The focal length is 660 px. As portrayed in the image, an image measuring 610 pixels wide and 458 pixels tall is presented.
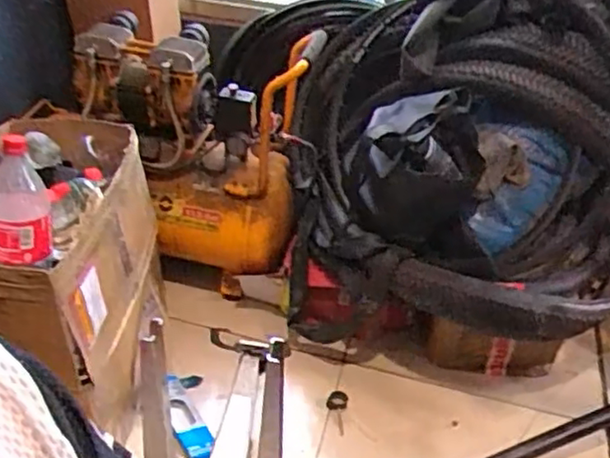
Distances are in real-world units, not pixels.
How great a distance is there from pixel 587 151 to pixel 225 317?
87.2 centimetres

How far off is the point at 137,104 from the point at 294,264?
0.469 meters

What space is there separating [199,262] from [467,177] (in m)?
0.654

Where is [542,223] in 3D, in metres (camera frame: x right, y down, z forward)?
(0.495, -0.011, 1.362)

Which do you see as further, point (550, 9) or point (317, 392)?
point (317, 392)

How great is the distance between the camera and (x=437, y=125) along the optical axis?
125.2 cm

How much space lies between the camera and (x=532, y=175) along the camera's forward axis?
131.9 centimetres

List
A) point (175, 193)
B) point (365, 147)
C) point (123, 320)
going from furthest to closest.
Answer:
point (175, 193) → point (365, 147) → point (123, 320)

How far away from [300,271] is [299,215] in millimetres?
123

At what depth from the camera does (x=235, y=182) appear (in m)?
1.387

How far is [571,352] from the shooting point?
1.497 metres

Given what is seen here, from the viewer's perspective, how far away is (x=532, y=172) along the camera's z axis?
4.317 feet

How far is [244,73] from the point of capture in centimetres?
143.4

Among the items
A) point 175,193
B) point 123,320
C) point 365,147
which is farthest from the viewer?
point 175,193

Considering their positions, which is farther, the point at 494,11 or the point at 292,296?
the point at 292,296

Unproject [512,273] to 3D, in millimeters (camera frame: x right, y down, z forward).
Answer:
(407, 86, 1284)

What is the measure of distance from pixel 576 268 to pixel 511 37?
1.647 feet

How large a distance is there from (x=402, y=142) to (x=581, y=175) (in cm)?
37.8

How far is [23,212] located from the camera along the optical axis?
100.3 cm

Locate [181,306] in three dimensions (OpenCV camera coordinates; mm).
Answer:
(-296, 185, 1592)

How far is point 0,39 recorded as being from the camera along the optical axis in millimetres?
1327

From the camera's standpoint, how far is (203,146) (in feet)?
4.837

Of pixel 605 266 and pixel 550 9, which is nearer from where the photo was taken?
pixel 550 9
